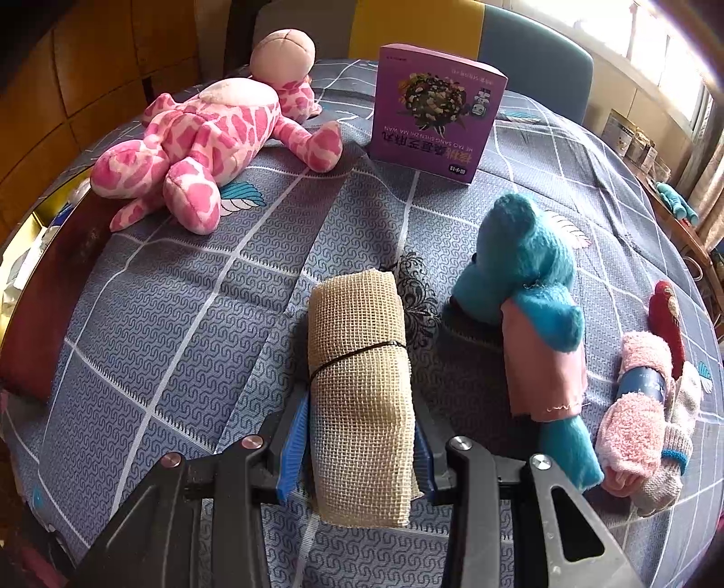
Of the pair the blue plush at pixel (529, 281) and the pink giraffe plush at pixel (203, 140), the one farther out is the pink giraffe plush.
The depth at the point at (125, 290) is 14 cm.
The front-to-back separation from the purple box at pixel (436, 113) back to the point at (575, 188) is 9 cm.
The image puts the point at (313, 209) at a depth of 19 cm.
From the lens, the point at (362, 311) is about 11 cm away.
